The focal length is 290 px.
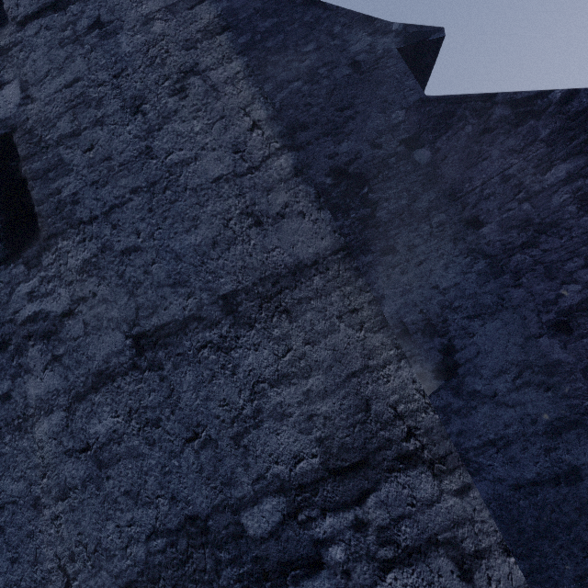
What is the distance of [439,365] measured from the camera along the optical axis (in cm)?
360

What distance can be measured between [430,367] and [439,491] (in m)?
2.56

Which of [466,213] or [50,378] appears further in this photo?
[466,213]

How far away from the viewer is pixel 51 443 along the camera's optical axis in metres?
1.53

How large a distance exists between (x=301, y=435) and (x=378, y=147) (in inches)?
159

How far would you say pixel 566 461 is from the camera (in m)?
3.28

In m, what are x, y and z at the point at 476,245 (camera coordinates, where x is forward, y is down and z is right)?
(3.75, -0.61, 2.32)

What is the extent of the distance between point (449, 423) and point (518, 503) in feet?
3.46

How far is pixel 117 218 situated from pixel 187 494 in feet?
4.95

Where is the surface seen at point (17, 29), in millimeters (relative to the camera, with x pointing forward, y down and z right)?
(2008, -1804, -1885)

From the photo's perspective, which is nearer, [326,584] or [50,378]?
[326,584]

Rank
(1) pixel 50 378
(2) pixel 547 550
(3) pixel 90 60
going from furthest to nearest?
(2) pixel 547 550, (3) pixel 90 60, (1) pixel 50 378

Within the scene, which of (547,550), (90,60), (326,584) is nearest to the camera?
(326,584)

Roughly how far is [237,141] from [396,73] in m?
3.91

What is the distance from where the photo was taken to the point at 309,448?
1367 mm

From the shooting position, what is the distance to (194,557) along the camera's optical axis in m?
1.36

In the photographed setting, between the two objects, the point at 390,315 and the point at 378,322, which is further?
the point at 390,315

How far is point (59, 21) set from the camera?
197 centimetres

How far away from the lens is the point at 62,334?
5.31 ft

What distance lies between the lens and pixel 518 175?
339 centimetres

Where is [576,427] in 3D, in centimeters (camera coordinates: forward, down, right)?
(331, 150, 318)

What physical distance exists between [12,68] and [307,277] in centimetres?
245

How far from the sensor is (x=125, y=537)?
141 centimetres
